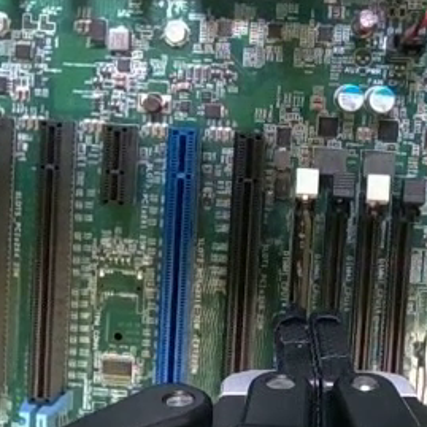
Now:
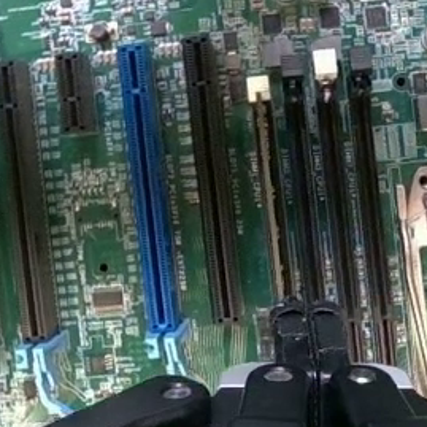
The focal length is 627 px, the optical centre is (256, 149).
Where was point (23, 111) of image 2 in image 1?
[63, 173]
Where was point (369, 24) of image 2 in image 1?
[426, 145]
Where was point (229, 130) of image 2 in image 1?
[266, 226]
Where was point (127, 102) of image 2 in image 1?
[171, 184]
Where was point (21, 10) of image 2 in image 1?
[76, 66]
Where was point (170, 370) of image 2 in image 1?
out of view
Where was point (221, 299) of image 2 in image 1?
hidden
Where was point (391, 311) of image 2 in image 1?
out of view
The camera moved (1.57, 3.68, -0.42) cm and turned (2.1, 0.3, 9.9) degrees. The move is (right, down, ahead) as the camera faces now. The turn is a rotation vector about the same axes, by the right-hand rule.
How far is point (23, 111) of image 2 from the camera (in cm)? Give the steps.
In image 1: (63, 173)
Lens distortion: small
Without the rotation = (63, 173) rotated by (-2.1, -0.3, -9.9) degrees = (68, 229)
Disparity in y = 229 - 111 = 118 px
Pixels from centre = 229 - 149 = 80 px
Depth = (focal length * move down - pixels from centre * move ahead) / disparity = (627 * 3.68 - 80 * (-0.42)) / 118 = (2307.36 - (-33.6)) / 118 = 2340.96 / 118 = 19.8 cm
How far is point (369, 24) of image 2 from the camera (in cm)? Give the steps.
In image 1: (426, 145)
Lens distortion: small
Without the rotation = (426, 145) rotated by (-2.1, -0.3, -9.9) degrees = (421, 139)
Disparity in y = 139 - 24 = 115 px
Pixels from centre = 139 - 149 = -10 px
Depth = (focal length * move down - pixels from centre * move ahead) / disparity = (627 * 3.68 - (-10) * (-0.42)) / 115 = (2307.36 - 4.2) / 115 = 2303.16 / 115 = 20.0 cm
